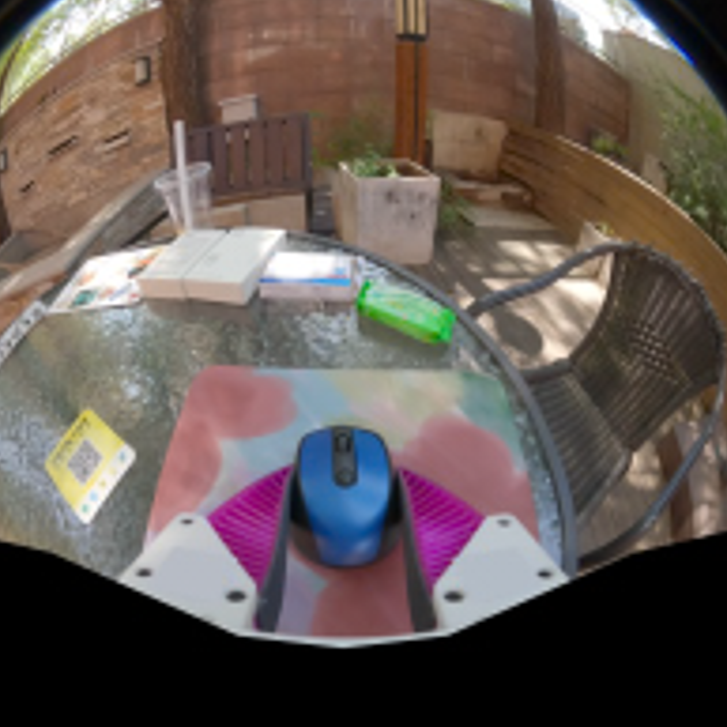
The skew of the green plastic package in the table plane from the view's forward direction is 60°.
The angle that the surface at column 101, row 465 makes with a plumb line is 90°.
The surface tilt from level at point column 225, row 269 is 2°.
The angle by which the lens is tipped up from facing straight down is 41°.
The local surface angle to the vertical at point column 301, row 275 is 87°.
